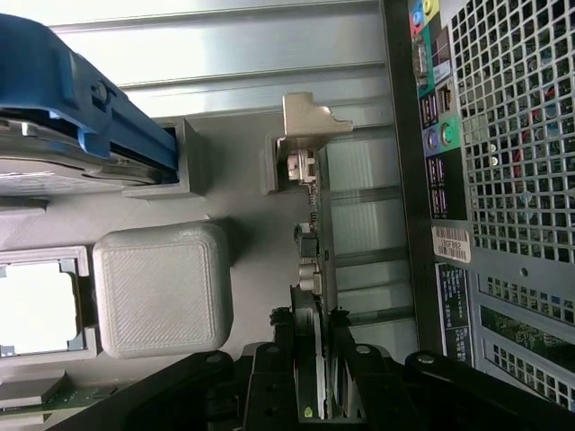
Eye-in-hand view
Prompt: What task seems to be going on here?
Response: Computer parts seem to be being handled for assembly or disassembly.

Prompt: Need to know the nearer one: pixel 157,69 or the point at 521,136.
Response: the point at 521,136

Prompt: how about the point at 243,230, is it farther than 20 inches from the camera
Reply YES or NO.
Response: NO

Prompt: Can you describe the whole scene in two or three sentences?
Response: A black gripper reaches in from the bottom edge over a grey work surface holding several parts. On the left are a blue plastic piece with metal beneath it, a rounded grey block and a square metal frame with a bright centre. On the right is a metal computer panel with colourful ports and a mesh grille.

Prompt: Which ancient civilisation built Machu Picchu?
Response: The Inca

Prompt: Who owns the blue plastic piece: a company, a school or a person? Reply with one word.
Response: Unknown

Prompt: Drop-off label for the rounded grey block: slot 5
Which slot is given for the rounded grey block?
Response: It should go in slot 5.

